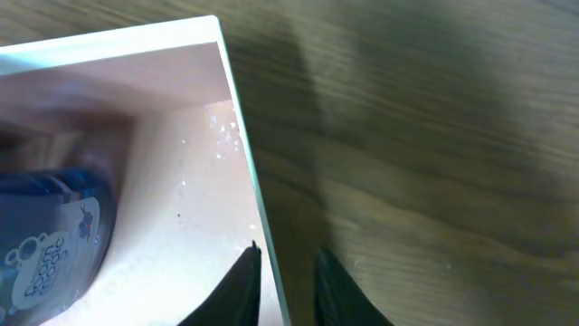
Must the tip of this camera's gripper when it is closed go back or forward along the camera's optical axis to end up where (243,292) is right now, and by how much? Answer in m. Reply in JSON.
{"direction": "back", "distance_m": 0.030}

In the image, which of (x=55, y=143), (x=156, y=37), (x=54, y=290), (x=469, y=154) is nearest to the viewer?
(x=156, y=37)

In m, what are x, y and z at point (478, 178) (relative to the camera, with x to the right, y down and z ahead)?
(0.131, 0.012, 0.199)

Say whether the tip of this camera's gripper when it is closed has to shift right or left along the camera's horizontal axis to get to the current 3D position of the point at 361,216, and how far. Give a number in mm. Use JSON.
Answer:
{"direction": "right", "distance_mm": 49}

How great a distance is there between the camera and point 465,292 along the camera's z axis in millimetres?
191

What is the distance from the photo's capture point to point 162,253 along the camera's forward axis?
0.177 meters

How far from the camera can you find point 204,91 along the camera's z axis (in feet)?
0.532

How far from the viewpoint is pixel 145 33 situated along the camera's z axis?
100 millimetres

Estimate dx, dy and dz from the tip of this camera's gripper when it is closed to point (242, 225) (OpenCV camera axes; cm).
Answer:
(-2.8, 0.5, 8.8)

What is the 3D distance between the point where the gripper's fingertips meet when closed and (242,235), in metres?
0.092

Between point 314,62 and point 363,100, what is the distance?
0.042 metres

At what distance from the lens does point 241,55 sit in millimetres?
193

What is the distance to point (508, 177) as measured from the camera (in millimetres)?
201

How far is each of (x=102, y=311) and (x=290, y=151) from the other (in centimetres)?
14.8

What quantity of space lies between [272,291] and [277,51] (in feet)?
0.506

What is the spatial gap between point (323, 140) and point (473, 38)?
0.133 m

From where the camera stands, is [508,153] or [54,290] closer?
[54,290]

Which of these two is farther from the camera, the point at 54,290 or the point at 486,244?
the point at 486,244

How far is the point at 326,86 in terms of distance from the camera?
0.643ft

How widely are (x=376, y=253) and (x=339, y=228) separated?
0.095 feet

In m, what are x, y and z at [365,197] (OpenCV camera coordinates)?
(0.051, 0.024, 0.192)

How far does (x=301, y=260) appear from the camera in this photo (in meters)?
0.185

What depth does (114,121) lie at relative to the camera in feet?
0.593

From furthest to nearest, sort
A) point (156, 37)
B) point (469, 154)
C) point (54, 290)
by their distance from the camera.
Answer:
point (469, 154)
point (54, 290)
point (156, 37)

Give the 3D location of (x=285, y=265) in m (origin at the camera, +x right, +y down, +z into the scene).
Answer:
(-0.001, 0.065, 0.184)

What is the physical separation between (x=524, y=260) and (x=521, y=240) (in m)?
0.013

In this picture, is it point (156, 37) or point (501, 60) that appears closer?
point (156, 37)
